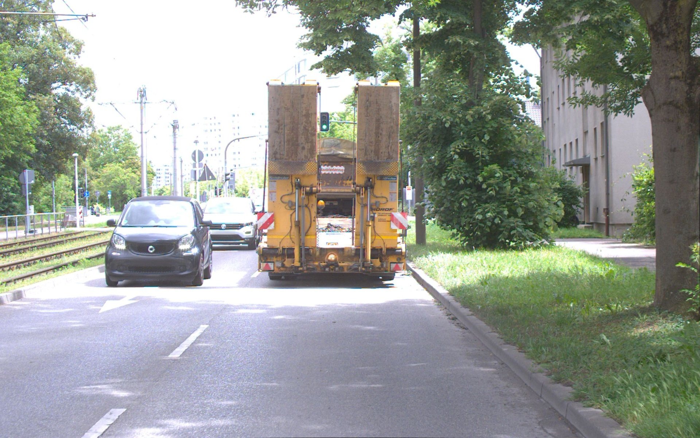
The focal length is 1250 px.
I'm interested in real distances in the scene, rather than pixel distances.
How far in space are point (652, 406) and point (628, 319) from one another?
500cm

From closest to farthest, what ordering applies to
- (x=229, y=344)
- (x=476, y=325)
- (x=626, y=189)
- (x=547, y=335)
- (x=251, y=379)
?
1. (x=251, y=379)
2. (x=547, y=335)
3. (x=229, y=344)
4. (x=476, y=325)
5. (x=626, y=189)

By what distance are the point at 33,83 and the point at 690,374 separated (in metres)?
74.7

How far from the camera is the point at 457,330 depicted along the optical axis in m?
14.6

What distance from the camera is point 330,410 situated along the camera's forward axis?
30.2 feet

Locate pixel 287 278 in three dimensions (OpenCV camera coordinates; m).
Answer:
(-1.09, 1.15, 22.69)

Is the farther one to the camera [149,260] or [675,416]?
[149,260]

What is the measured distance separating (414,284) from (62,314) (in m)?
7.47

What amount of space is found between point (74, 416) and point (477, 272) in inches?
548

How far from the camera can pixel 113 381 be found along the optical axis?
10.4m

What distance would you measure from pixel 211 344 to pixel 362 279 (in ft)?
34.7

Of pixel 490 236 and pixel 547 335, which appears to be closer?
pixel 547 335

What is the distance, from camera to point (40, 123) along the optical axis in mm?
78481

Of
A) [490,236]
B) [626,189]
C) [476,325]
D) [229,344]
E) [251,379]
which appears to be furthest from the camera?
[626,189]

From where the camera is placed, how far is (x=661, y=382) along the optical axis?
855 cm

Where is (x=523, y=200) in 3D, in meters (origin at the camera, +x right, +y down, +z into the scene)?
(4.18, -0.32, 29.68)

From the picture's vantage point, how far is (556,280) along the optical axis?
18339mm

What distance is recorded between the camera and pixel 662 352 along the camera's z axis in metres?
10.6

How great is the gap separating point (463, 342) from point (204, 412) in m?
4.96

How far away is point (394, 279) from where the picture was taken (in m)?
22.8

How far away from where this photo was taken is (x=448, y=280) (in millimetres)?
21080

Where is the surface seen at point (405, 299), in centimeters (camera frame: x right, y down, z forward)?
(89, 129, 1902)

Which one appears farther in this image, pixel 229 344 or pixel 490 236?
pixel 490 236
